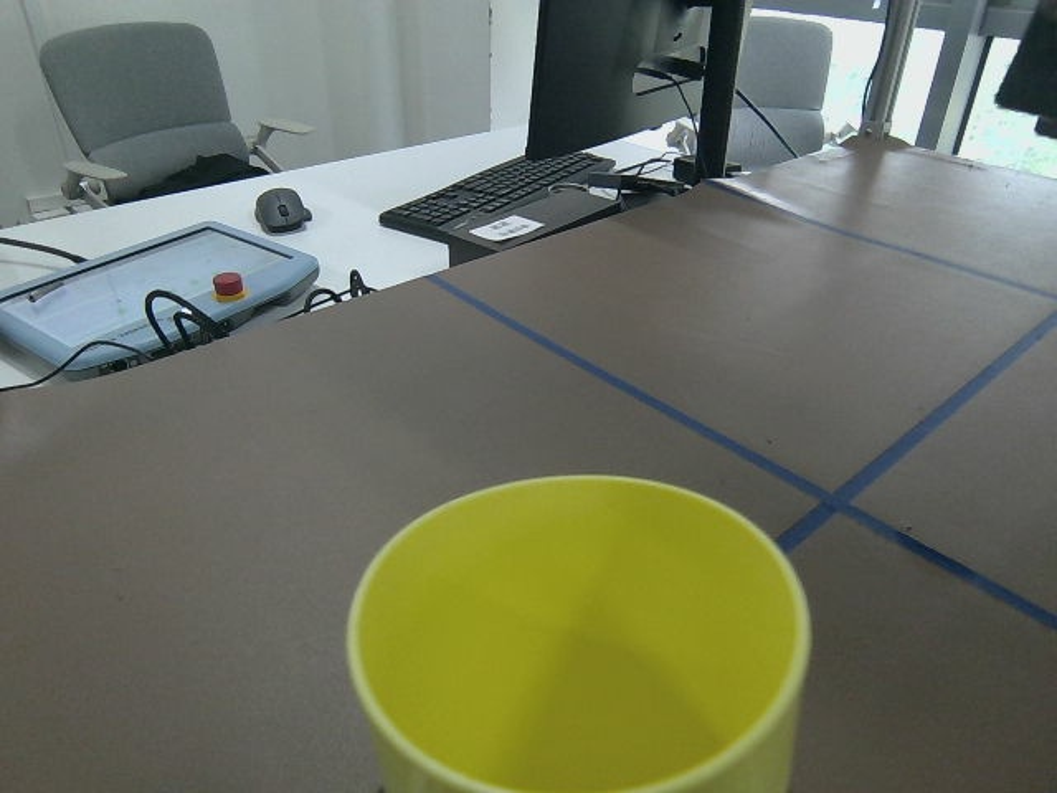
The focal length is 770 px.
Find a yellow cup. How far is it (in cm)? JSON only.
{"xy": [559, 635], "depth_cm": 15.9}
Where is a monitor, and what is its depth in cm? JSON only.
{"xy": [611, 56], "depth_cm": 89.8}
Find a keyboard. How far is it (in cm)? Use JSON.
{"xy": [516, 182], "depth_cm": 118.6}
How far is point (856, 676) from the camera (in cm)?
33.6
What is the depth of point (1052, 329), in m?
0.621
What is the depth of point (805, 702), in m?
0.324
